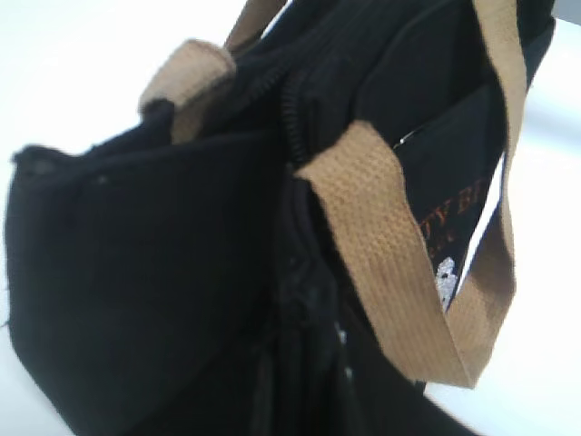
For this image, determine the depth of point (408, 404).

The depth is 7.0cm.

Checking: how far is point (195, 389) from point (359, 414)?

Straight line: 2.6cm.

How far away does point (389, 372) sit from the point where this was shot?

8.1cm from the camera.

